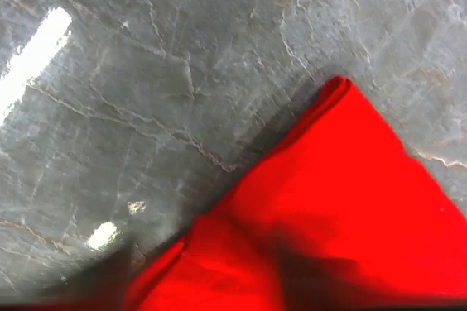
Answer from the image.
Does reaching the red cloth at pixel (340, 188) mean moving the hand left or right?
right
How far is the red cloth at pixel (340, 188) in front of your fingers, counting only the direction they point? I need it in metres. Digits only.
0.021
